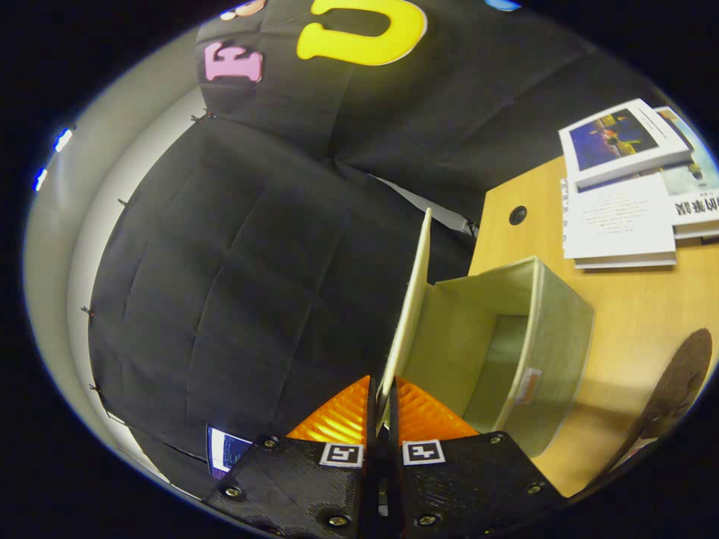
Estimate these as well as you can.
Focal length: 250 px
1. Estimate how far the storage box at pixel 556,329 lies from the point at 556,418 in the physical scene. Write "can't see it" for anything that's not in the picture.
0.150 m
